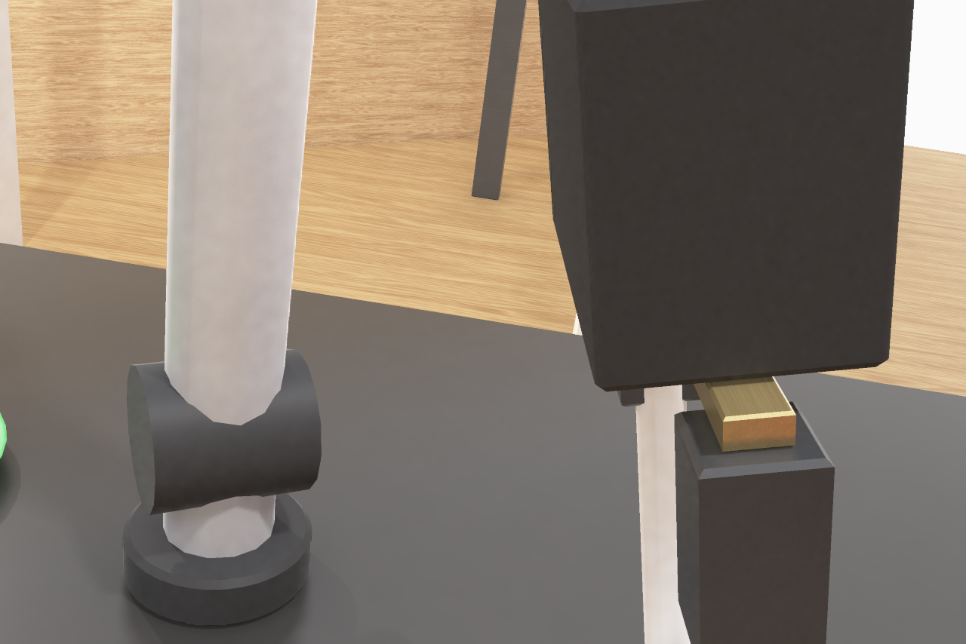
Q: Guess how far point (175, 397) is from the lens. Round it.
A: 61 centimetres
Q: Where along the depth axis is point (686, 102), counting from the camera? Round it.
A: 15 centimetres
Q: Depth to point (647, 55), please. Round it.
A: 14 centimetres
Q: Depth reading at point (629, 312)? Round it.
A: 16 centimetres
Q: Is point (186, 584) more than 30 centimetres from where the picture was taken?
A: Yes
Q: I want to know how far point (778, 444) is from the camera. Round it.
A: 16 centimetres
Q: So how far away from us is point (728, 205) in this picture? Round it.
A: 15 centimetres
